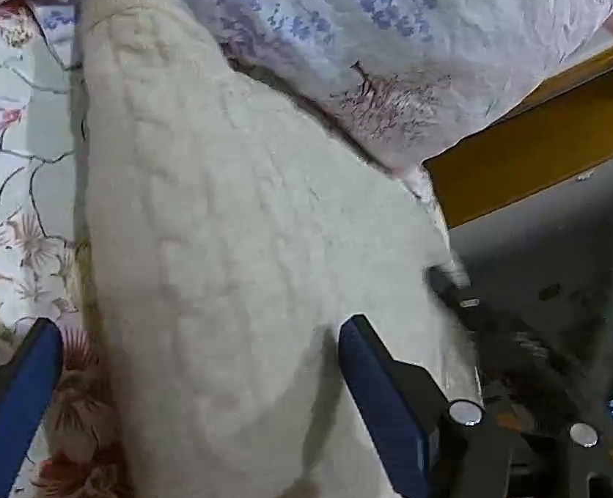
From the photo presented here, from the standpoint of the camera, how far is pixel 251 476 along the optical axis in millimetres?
101

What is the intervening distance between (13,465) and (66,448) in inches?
1.57

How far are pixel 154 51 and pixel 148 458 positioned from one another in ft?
0.407

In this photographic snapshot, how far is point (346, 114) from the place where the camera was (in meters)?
0.348

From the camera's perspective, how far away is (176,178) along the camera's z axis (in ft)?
0.386

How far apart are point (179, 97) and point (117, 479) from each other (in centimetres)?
12.2

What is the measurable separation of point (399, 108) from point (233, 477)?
12.02 inches

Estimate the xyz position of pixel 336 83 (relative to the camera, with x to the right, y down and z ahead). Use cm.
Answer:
(2.4, -11.2, 29.5)

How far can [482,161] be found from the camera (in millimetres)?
1678

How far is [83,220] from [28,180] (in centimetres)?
2.4

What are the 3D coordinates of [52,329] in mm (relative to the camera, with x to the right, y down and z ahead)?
(-62, 22, 99)

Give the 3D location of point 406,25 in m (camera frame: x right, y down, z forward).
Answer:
(0.068, -0.135, 0.252)

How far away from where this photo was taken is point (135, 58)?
0.128 m

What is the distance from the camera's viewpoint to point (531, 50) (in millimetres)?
325

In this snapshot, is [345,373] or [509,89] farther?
[509,89]

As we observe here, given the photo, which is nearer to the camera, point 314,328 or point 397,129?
point 314,328

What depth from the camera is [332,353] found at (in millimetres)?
133

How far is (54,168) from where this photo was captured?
0.406ft

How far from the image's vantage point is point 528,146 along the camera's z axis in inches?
61.93

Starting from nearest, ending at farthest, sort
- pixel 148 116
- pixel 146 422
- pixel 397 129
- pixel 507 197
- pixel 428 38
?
1. pixel 146 422
2. pixel 148 116
3. pixel 428 38
4. pixel 397 129
5. pixel 507 197

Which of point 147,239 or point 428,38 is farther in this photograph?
point 428,38

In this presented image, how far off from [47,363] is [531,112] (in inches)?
71.88

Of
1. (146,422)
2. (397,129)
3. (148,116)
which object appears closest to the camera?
(146,422)
